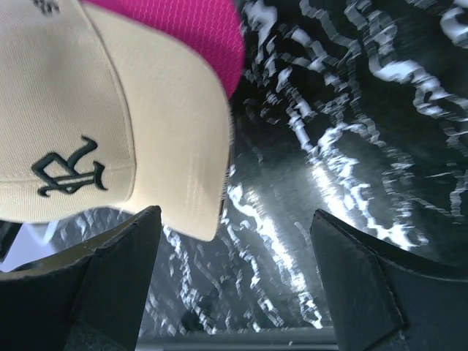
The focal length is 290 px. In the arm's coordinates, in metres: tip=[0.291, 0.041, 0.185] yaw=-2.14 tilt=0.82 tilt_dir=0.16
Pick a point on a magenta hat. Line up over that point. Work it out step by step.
Magenta hat: pixel (198, 30)
Spot straight below the gripper: (337, 155)
Error right in the picture ≈ -0.058 m
Error up in the picture ≈ 0.100 m
Picture right, in the arm's axes = (cos(yaw), sin(yaw)) = (cos(-2.14), sin(-2.14)) = (-0.539, -0.842)
Picture up, in the arm's axes = (-sin(yaw), cos(yaw)) = (0.842, -0.539)
Move = error right × picture right + error up × picture up = -0.058 × (-0.539, -0.842) + 0.100 × (0.842, -0.539) = (0.115, -0.005) m
Target = tip + move = (0.291, 0.041) + (0.115, -0.005) = (0.406, 0.036) m
Length of the move = √(0.115² + (-0.005)²) = 0.115 m
Lined up already (within 0.02 m)? 0.115 ≥ 0.02, so no
